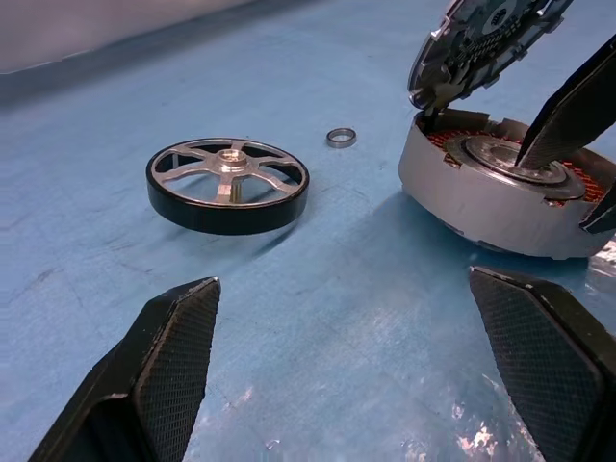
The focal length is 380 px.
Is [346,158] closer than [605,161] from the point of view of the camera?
No

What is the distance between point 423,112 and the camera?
0.170 m

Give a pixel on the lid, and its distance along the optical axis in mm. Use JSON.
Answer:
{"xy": [485, 43], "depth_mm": 143}

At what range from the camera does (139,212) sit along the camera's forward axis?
8.47 inches

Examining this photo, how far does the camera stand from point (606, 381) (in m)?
0.057

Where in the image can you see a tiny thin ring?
[340, 138]

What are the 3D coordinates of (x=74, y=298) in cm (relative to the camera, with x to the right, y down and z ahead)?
(-10.7, 3.0, 17.1)

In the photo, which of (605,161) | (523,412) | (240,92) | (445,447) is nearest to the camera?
(523,412)

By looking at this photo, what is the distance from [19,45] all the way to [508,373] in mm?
517

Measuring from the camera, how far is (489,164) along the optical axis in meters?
0.151

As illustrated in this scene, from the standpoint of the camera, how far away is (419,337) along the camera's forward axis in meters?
0.144

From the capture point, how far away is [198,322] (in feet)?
0.294

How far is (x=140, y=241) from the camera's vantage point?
7.76 inches

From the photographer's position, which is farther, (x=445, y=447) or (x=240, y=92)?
(x=240, y=92)

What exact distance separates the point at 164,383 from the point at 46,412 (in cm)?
9.8

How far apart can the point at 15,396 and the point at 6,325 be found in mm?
39

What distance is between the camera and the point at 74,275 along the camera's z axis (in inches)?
7.14

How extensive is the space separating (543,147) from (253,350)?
13.9cm

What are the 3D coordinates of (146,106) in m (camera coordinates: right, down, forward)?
(-0.135, -0.107, 0.313)
